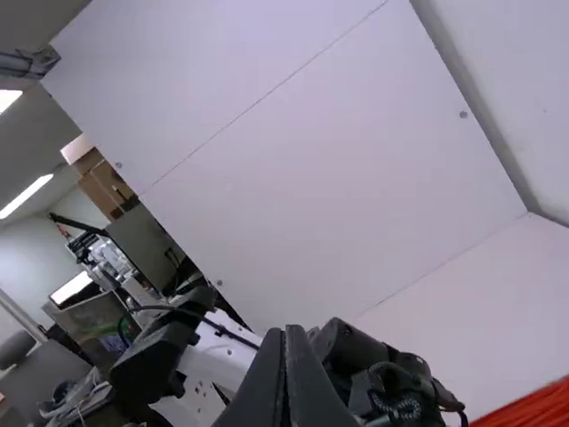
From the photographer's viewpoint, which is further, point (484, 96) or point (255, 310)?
point (255, 310)

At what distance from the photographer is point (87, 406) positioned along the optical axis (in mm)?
1635

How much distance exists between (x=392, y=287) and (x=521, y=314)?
32.3 cm

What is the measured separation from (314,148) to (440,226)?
374 mm

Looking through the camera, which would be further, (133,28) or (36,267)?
(36,267)

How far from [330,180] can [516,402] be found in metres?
0.55

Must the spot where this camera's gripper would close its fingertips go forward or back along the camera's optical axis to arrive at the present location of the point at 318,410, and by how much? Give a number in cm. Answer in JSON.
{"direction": "back", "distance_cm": 3.9}

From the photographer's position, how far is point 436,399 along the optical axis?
28.7cm

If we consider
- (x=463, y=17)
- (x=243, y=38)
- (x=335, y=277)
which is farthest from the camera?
(x=335, y=277)

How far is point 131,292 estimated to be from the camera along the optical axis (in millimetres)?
1172

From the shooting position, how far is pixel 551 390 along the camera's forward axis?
0.50 metres

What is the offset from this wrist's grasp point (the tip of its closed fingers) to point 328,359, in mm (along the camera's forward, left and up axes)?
(225, -39, -96)

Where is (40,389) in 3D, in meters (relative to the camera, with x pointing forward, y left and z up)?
(2.127, 1.511, -1.057)

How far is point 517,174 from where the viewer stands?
32.85 inches

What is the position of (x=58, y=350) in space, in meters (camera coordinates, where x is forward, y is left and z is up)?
(2.403, 1.584, -0.928)

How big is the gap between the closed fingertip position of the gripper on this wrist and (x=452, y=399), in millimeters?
290

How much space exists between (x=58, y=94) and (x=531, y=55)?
0.96 metres

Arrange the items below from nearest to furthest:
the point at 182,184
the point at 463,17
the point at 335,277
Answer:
the point at 463,17 < the point at 182,184 < the point at 335,277

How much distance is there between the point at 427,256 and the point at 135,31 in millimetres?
872

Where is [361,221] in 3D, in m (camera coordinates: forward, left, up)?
(0.875, -0.190, -0.011)

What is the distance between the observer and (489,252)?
32.69 inches

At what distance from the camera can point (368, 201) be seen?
85.9cm

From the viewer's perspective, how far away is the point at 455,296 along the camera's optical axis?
0.78 m

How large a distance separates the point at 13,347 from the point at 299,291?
252.3 cm

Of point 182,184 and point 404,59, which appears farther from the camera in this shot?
point 182,184

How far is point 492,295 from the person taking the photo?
71.5 centimetres

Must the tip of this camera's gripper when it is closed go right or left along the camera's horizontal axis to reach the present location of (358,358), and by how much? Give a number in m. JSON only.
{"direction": "right", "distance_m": 0.067}
